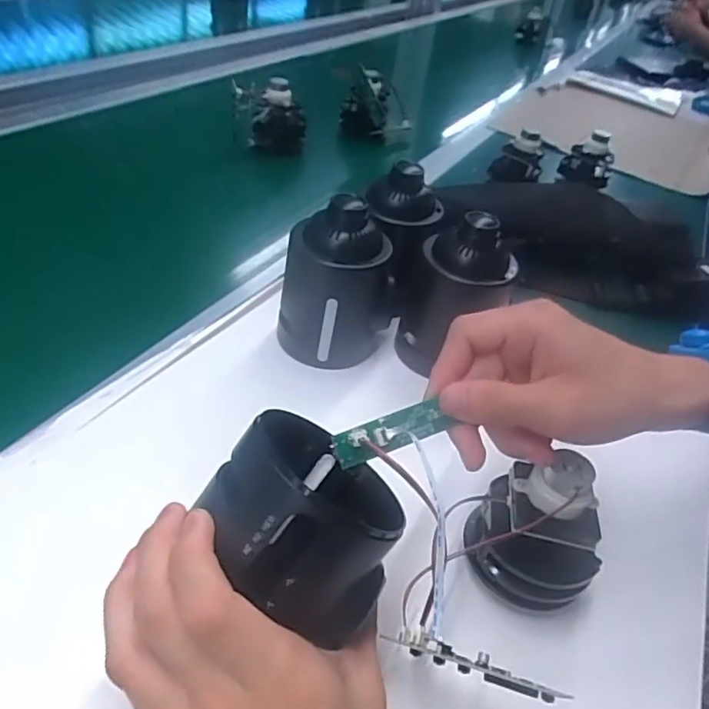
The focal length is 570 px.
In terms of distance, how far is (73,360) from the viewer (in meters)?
0.868

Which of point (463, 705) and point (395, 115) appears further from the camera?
point (395, 115)

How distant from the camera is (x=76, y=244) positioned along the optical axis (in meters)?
0.780

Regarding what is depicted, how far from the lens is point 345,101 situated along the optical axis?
2.766 feet

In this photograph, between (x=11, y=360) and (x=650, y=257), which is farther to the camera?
(x=11, y=360)

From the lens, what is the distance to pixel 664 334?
0.601 meters

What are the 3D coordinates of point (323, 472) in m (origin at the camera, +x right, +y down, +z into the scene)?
(-0.015, 0.058, 0.282)

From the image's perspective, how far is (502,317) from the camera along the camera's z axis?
0.276 m

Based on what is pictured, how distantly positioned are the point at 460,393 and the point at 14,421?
0.811m

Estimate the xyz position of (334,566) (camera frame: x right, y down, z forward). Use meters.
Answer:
(-0.007, 0.080, 0.216)

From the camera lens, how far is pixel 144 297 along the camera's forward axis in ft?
2.756

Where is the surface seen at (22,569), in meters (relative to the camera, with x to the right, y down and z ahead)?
(-0.170, 0.110, 0.294)

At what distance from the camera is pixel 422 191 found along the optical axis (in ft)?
1.528

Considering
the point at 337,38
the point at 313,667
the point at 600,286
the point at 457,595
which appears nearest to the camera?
the point at 313,667

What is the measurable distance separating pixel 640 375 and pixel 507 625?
0.152 m

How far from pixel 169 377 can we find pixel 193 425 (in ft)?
0.143

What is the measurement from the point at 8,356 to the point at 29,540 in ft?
2.061

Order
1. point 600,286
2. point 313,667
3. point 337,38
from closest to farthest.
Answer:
point 313,667, point 600,286, point 337,38

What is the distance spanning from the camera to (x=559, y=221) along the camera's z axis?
0.635 metres

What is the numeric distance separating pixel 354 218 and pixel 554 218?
334mm

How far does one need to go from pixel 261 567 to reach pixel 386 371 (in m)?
0.268

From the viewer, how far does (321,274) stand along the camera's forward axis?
395mm

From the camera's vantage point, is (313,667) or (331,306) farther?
(331,306)
